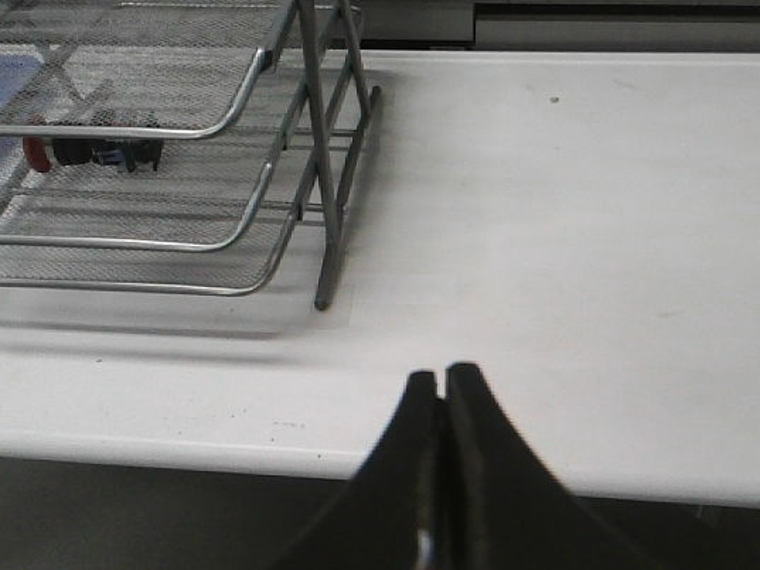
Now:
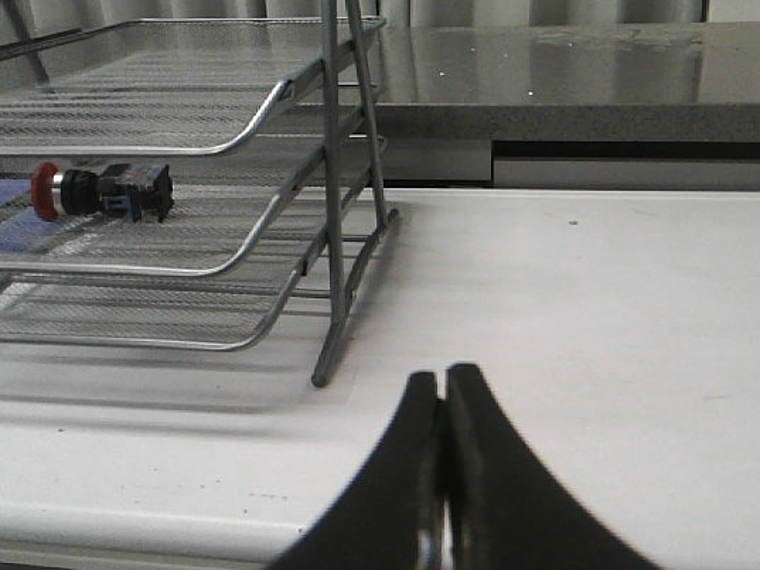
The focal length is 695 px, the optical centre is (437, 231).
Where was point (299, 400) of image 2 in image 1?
[305, 324]
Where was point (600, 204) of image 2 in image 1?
[582, 72]
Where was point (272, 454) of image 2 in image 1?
[288, 382]
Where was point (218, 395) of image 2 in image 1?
[232, 320]
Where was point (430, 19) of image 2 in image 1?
out of view
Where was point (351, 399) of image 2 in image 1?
[351, 322]
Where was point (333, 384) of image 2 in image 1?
[333, 306]
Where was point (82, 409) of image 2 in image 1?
[113, 337]
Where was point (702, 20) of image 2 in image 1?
out of view
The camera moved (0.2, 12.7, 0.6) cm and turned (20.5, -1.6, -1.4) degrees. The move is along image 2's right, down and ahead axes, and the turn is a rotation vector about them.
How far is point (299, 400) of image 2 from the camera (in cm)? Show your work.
Match in image 1: (305, 324)
Lens distortion: small
With the camera's turn undone = (305, 324) rotated by (-20.5, 1.6, 1.4) degrees = (305, 597)
Shift in y = 597 - 400 = 197 px
Pixels from centre = 597 - 231 = 366 px
Depth = (focal length × move down - pixels from centre × move ahead) / shift = (695 × 12.7 - 366 × 0.6) / 197 = (8826.5 - 219.6) / 197 = 8606.9 / 197 = 43.7 cm
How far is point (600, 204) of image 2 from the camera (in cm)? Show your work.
Match in image 1: (582, 72)
Lens distortion: small
With the camera's turn undone = (582, 72) rotated by (-20.5, 1.6, 1.4) degrees = (601, 328)
Shift in y = 328 - 204 = 124 px
Pixels from centre = 328 - 231 = 97 px
Depth = (focal length × move down - pixels from centre × move ahead) / shift = (695 × 12.7 - 97 × 0.6) / 124 = (8826.5 - 58.2) / 124 = 8768.3 / 124 = 70.7 cm
